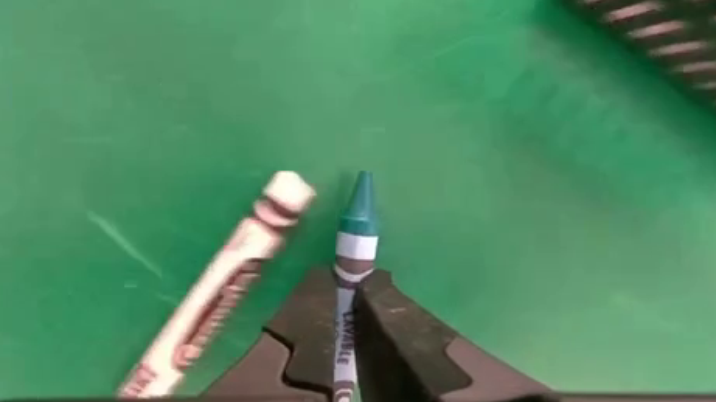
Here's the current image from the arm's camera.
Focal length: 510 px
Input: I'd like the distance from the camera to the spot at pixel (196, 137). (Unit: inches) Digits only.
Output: 4.3
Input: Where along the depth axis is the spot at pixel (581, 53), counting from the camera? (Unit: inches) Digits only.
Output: 5.1
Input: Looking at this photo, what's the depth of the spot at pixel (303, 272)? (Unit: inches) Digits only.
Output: 4.6
